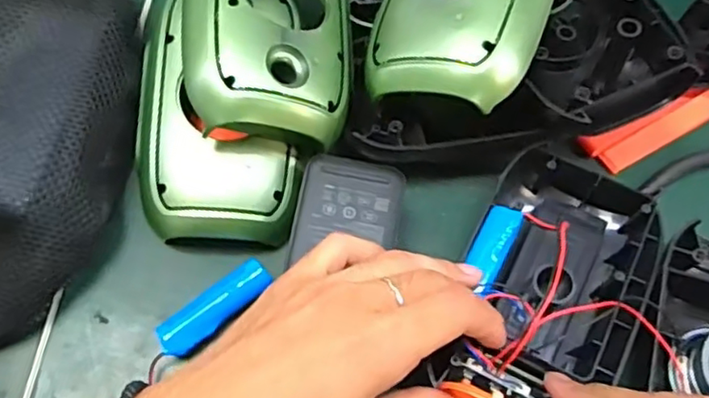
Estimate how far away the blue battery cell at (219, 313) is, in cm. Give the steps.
Endpoints: (160, 352), (267, 270)
Real size ≈ 7.4 cm
Size in pixels = sqrt((267 - 160)^2 + (352 - 270)^2) = 135 px
Focal length ≈ 640 px
Depth = focal length * real size / size in pixels = 640 * 7.4 / 135 = 35.1 cm
